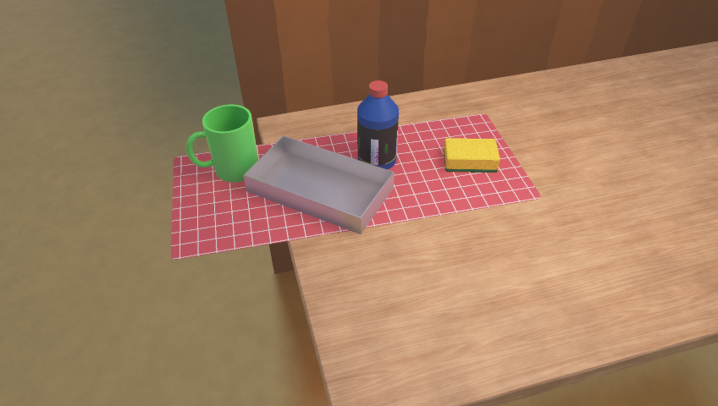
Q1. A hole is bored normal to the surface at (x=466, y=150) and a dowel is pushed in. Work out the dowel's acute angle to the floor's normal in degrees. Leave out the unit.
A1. 0

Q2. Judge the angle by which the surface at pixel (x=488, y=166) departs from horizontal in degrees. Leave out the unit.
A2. 88

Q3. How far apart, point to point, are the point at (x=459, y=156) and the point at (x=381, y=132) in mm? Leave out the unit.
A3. 142

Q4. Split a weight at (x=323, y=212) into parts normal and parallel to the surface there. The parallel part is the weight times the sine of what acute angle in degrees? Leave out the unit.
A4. 90

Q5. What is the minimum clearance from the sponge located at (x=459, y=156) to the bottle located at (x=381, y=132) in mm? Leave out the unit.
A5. 84

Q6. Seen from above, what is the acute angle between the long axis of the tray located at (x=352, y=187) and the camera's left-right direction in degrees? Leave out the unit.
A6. 28

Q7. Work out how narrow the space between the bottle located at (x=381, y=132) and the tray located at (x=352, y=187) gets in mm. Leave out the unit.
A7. 22

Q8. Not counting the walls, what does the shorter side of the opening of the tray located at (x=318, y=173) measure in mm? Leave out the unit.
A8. 114

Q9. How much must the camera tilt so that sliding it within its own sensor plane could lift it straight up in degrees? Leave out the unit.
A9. 44

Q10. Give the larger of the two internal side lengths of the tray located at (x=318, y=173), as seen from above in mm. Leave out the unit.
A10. 210

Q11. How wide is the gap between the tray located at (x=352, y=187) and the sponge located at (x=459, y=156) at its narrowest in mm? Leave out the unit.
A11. 100

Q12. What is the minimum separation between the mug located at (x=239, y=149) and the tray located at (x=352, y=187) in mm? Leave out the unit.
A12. 11

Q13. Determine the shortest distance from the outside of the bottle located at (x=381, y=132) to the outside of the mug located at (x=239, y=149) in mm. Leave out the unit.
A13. 171

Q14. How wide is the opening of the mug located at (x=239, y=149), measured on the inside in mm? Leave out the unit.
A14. 70

